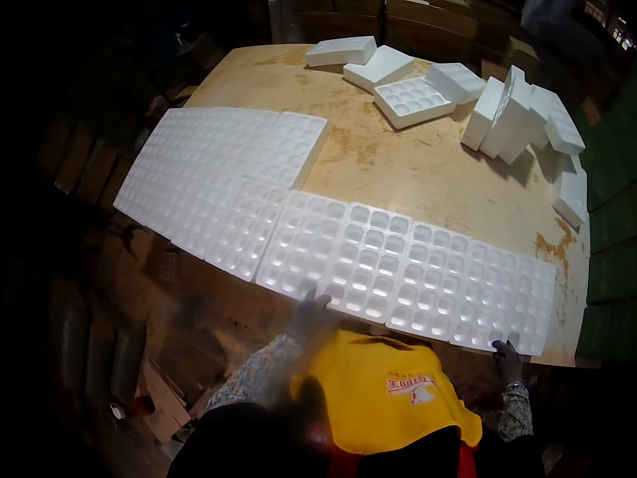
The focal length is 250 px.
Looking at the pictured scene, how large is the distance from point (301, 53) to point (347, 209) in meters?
0.98

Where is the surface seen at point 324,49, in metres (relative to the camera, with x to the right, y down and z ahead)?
(0.026, -0.852, 0.862)

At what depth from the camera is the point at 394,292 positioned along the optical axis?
1.951ft

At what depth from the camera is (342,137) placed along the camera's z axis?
831mm

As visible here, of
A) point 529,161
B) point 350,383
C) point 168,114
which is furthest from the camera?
point 168,114

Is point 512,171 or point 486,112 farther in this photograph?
point 512,171

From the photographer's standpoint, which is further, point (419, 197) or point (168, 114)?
point (168, 114)

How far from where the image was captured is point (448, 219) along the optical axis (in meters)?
0.69

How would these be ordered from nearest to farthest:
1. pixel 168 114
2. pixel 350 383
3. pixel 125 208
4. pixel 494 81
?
pixel 350 383
pixel 494 81
pixel 125 208
pixel 168 114

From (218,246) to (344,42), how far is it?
3.369 feet

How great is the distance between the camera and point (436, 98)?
0.75m

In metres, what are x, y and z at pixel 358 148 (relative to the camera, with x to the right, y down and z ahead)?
(0.139, -0.314, 0.806)

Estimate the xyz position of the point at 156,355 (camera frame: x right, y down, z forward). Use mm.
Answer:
(-1185, 859, 1349)

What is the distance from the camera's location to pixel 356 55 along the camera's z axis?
0.83 meters

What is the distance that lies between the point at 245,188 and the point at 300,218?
21.9cm

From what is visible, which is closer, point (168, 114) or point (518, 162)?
point (518, 162)

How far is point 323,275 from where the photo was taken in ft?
2.07

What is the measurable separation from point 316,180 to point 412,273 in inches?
16.55

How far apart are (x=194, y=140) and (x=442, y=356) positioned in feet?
5.71

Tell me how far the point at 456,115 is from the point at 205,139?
1.04 metres

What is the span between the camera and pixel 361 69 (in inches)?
33.01

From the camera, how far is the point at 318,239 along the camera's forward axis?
668 mm

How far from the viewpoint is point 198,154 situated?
2.792 ft
